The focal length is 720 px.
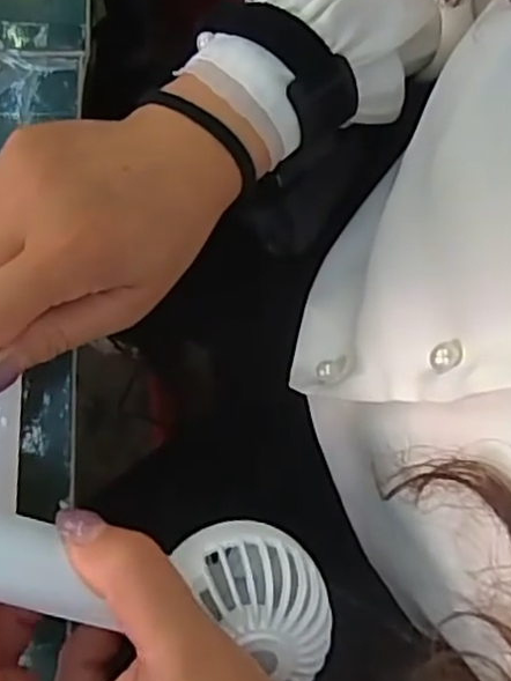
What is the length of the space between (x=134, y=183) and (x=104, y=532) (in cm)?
11.4

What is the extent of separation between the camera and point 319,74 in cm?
28.7

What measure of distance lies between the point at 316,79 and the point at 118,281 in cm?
11.8

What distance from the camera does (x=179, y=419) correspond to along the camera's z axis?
0.53m

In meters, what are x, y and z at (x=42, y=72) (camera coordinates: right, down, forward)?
(-0.097, -0.122, 0.304)

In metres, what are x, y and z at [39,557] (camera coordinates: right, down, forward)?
(-0.069, 0.066, 0.237)

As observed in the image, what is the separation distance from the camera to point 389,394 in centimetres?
26.2

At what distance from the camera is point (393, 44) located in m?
0.30

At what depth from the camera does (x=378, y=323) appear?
0.880 ft

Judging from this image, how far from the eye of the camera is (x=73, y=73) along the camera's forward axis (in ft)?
1.00

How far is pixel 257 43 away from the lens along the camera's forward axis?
11.13 inches

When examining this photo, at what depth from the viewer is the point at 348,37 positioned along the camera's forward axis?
29.1cm

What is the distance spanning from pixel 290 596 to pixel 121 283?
0.378 feet

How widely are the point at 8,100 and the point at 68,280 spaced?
0.12 m

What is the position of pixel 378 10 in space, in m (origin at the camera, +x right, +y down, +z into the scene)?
(0.051, -0.135, 0.288)

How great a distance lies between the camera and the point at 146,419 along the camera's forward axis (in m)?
0.53
